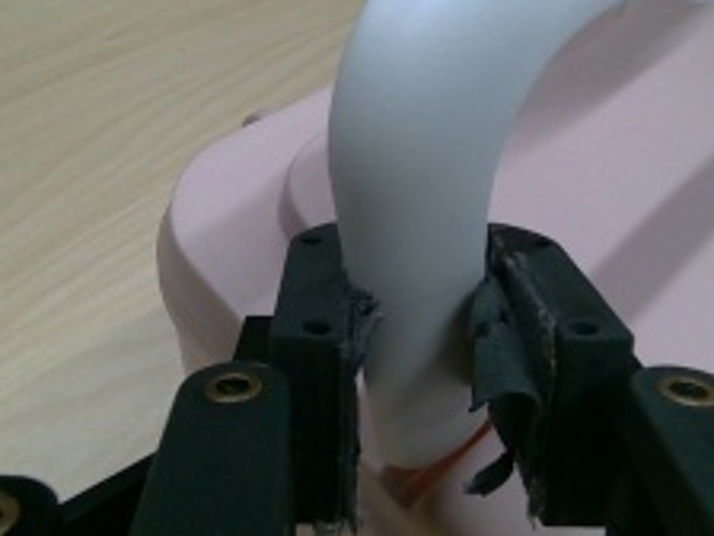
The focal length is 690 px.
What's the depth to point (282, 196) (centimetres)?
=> The camera is 14.4 cm from point (282, 196).
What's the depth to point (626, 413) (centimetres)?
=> The camera is 7.3 cm from point (626, 413).
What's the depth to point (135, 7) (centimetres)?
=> The camera is 40.3 cm from point (135, 7).
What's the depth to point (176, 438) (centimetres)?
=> The camera is 6.5 cm from point (176, 438).
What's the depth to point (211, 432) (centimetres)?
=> The camera is 6.6 cm from point (211, 432).
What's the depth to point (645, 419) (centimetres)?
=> The camera is 6.8 cm from point (645, 419).
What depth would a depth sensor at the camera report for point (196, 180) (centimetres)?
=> Close to 15.4 cm.
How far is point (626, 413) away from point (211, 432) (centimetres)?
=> 4.3 cm or so.
